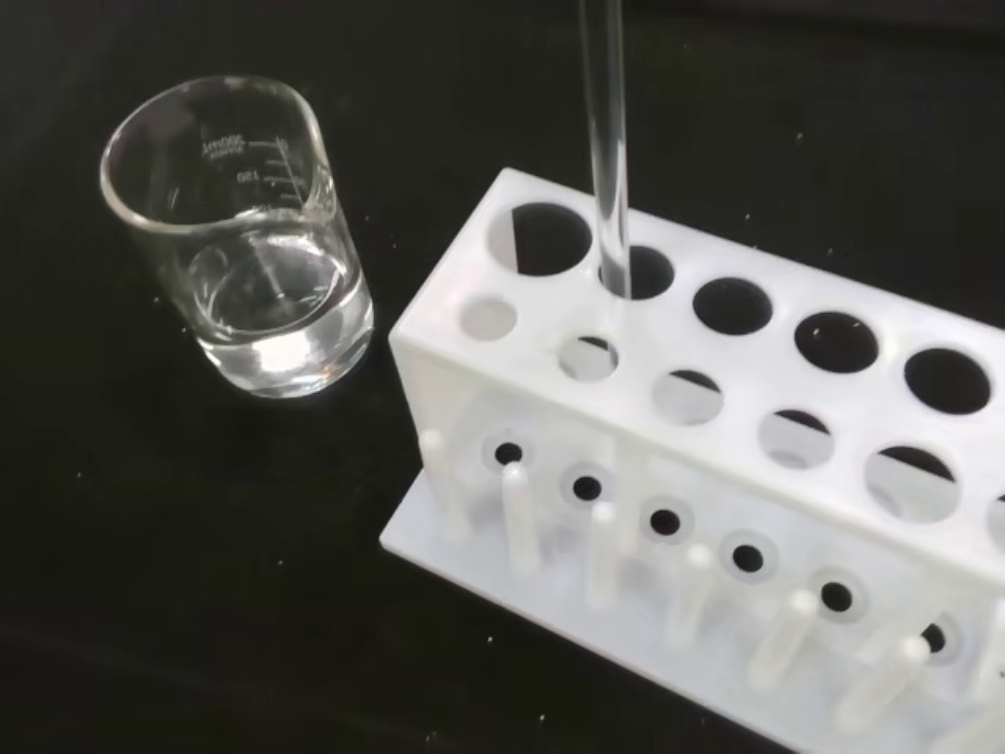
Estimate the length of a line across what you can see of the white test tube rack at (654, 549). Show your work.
Real span ≈ 13.2 cm
Edges: (653, 679), (789, 261)
Span in the image = √((789 - 653)² + (679 - 261)²) = 440 px
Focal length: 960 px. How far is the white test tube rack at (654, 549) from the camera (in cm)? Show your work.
Distance = focal length × real span / span in the image = 960 × 13.2 / 440 = 28.8 cm
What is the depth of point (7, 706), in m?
0.31
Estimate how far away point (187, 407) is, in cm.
36.1
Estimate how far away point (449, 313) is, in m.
0.27
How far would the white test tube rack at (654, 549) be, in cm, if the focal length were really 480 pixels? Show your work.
Distance = focal length × real span / span in the image = 480 × 13.2 / 440 = 14.4 cm
